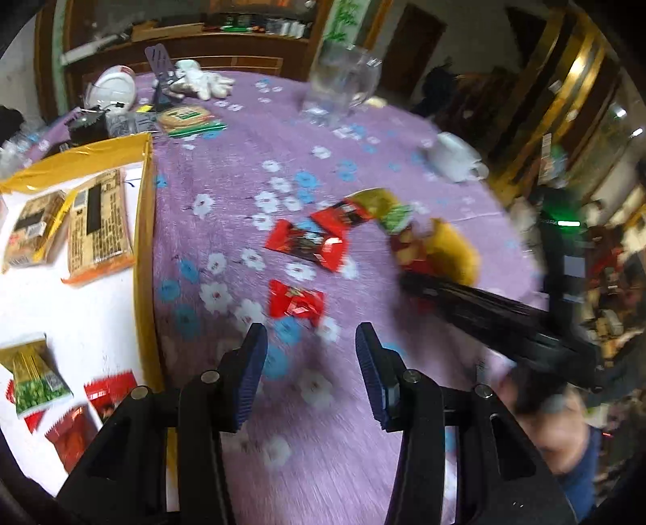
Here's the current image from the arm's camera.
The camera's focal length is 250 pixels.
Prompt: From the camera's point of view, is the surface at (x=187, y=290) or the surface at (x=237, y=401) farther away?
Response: surface at (x=187, y=290)

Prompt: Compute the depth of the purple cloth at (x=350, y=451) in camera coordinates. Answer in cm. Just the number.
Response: 12.6

